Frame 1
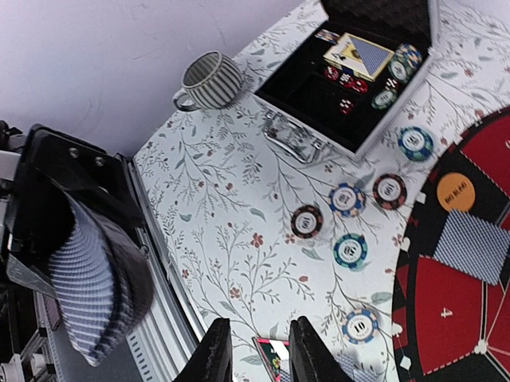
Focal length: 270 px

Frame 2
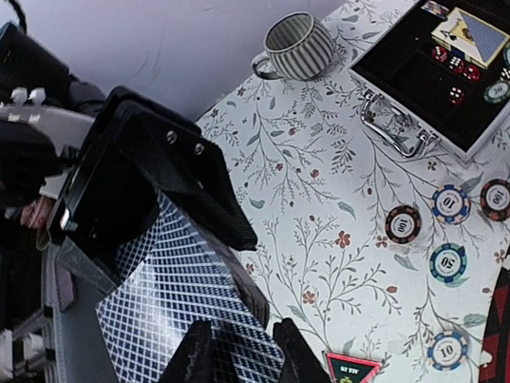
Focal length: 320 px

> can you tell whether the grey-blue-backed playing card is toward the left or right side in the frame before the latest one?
Right.
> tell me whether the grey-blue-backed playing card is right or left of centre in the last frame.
Left.
